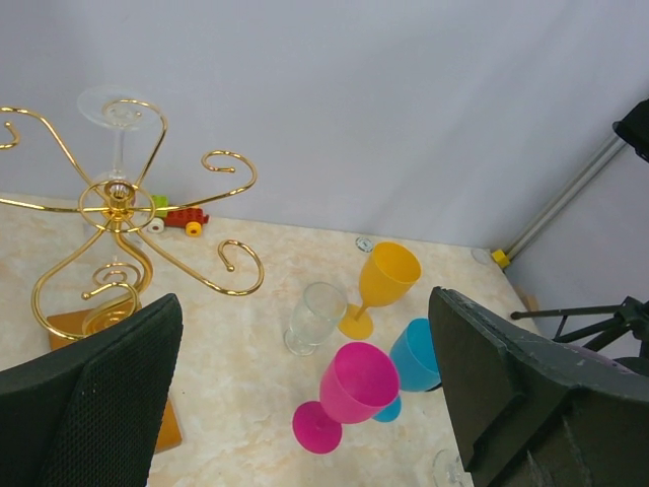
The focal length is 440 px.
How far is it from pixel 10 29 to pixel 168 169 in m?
0.28

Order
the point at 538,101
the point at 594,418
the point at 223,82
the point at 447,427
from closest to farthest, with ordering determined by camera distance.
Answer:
the point at 594,418 < the point at 223,82 < the point at 447,427 < the point at 538,101

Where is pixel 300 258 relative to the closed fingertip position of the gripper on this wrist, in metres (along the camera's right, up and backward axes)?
(-0.042, -0.009, -0.693)

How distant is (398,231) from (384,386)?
51.5 cm

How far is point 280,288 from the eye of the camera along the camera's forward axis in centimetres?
77.2

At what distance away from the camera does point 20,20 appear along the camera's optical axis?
0.53 m

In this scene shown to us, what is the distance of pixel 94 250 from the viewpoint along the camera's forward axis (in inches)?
26.76

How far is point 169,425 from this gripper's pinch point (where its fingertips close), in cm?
47.1

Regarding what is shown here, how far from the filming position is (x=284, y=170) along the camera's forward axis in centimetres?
79.9

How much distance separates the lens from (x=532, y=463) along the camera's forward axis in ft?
0.28

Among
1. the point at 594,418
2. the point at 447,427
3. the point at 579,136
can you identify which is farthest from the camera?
the point at 579,136

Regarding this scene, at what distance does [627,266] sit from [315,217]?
0.63 meters

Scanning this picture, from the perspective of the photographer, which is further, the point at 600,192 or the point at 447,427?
the point at 600,192

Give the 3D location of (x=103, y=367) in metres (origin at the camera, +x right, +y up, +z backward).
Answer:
(-0.046, -0.026, -0.089)

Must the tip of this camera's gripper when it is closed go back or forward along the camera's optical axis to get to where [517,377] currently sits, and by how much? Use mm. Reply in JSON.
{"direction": "back", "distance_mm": 60}

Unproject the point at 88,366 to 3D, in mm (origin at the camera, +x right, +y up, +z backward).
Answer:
(-46, -24, -84)

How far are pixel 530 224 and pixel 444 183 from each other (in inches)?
12.08

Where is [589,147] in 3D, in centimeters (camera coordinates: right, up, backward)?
(55.4, 20.0, -92.5)

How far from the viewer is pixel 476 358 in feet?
0.36

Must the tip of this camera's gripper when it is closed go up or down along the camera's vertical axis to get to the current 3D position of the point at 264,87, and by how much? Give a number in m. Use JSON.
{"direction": "up", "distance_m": 0.259}

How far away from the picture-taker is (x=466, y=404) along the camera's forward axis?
4.58 inches

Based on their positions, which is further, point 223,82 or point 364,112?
point 364,112

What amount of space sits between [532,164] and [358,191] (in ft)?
1.24

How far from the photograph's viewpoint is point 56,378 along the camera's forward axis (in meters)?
0.08

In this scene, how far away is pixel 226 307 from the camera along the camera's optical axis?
70.2 cm

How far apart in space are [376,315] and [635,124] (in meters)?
0.48
